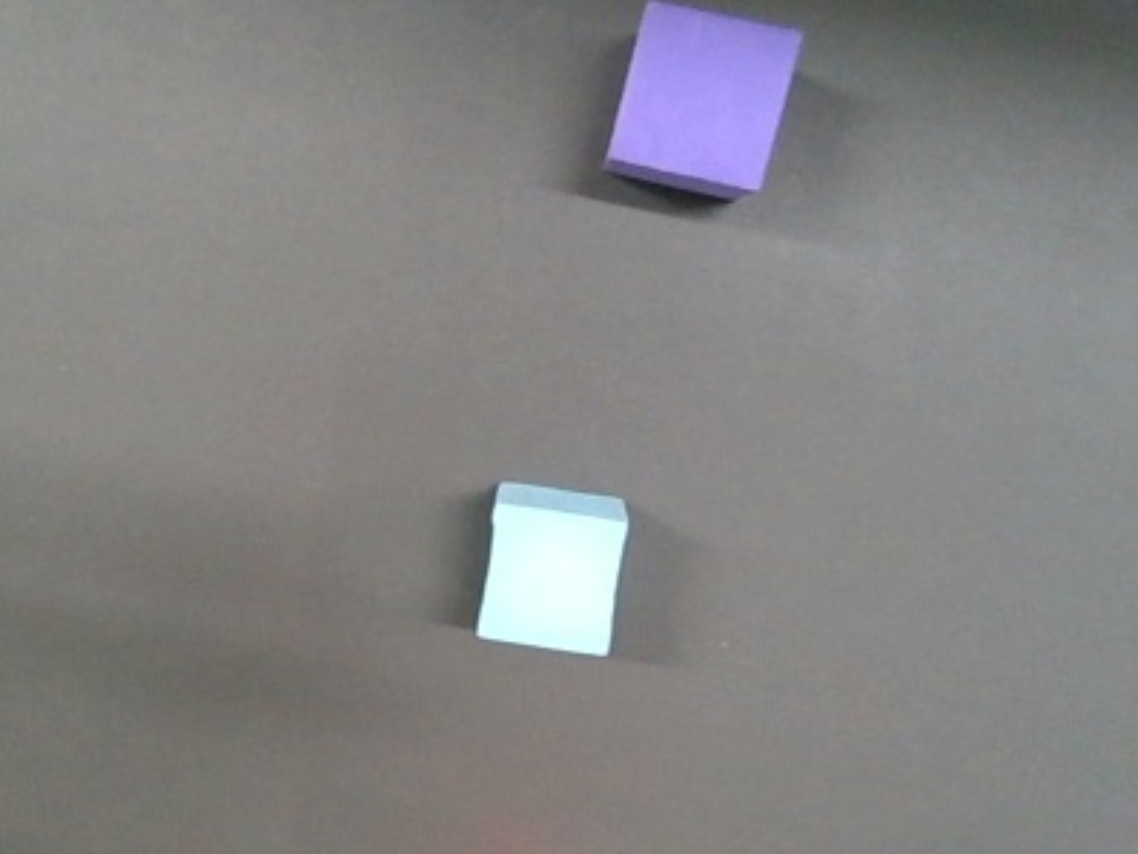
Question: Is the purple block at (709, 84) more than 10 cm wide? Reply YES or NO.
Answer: NO

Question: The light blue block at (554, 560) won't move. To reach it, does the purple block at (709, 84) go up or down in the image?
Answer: down

